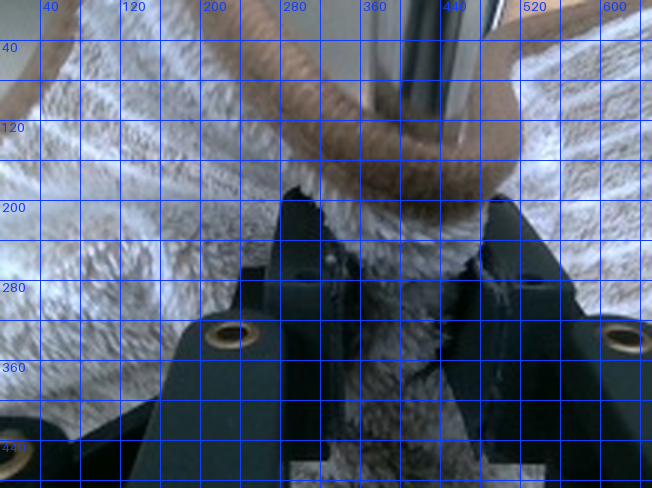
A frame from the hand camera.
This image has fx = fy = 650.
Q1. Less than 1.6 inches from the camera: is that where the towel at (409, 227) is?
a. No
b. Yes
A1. a

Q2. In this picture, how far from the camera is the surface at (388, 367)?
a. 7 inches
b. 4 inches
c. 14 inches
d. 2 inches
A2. b

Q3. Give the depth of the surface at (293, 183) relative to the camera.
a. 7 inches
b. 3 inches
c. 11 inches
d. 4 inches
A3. d

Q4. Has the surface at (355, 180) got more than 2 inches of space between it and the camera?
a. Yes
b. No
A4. a

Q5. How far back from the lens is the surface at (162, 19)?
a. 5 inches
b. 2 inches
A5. a

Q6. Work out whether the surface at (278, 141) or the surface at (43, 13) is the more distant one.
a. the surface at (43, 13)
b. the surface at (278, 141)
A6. a

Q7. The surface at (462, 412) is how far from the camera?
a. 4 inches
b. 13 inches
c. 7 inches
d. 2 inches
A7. a

